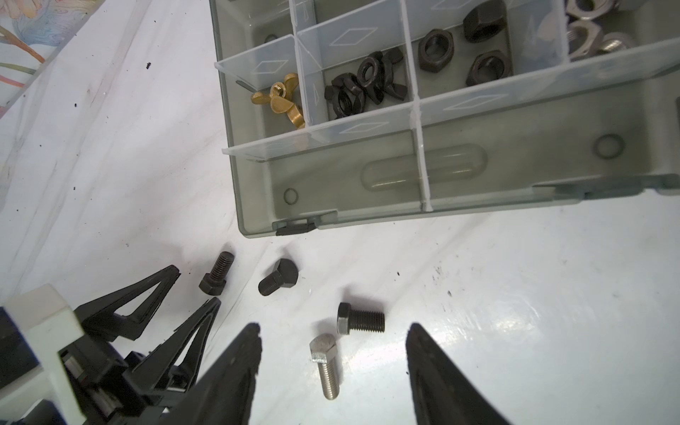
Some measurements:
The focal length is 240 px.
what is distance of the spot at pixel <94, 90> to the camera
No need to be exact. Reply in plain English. The depth of the spot at pixel <94, 90> is 0.32m.
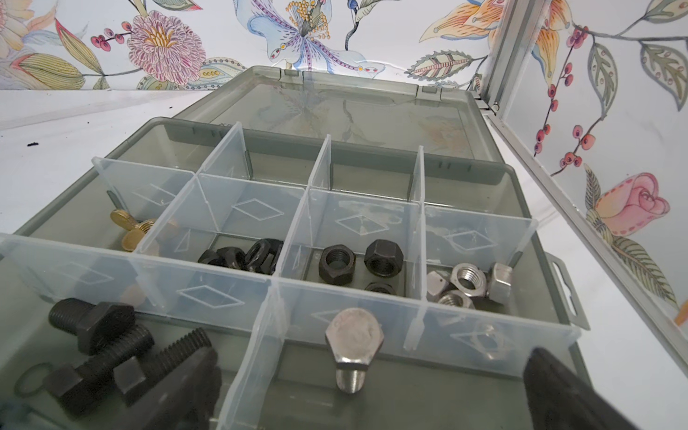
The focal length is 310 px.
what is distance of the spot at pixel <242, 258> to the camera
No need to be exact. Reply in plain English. The depth of the spot at pixel <242, 258> is 0.23m.
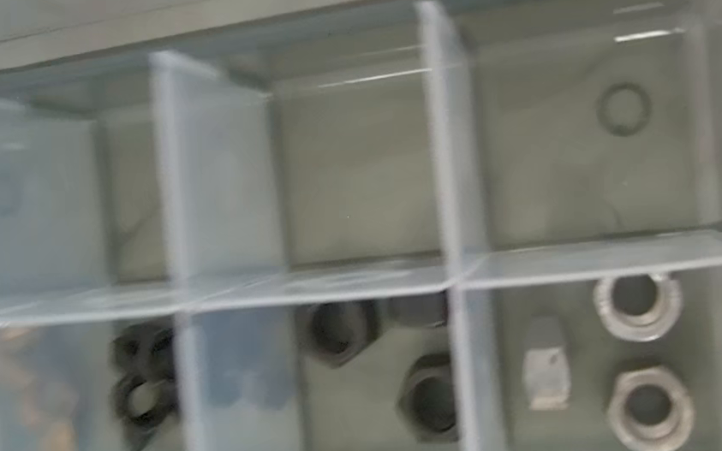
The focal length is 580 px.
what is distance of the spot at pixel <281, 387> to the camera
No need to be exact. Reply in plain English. The depth of the spot at pixel <281, 387> is 0.20m.
